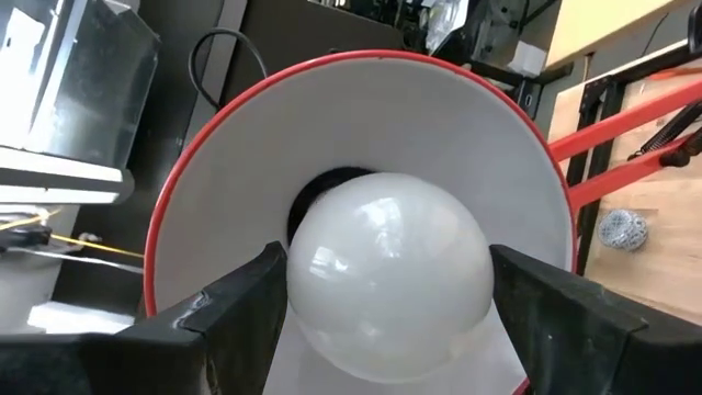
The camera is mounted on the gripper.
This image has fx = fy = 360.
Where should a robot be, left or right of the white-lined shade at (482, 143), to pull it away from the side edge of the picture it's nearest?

Left

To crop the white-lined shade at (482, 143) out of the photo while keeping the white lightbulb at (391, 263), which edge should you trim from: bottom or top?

Top

